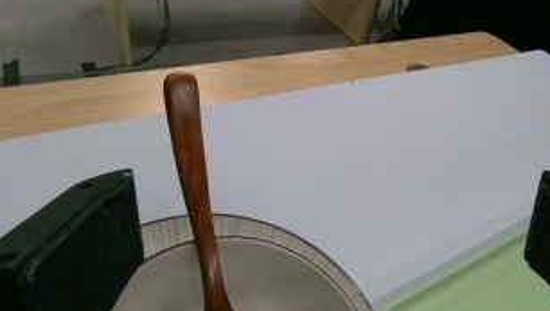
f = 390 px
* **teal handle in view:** N.
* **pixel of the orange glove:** Not in frame.
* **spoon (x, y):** (195, 177)
